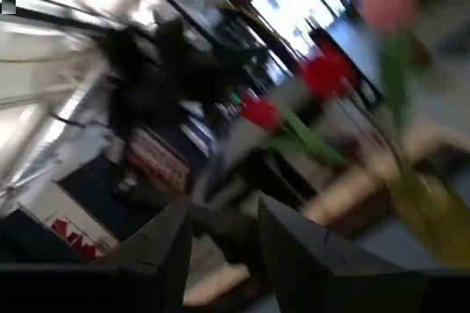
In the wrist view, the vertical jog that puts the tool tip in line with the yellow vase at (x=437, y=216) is 11.0 cm down.
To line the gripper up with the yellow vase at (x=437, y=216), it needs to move 24.6 cm to the right.
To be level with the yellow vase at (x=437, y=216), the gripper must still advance 16.7 cm.
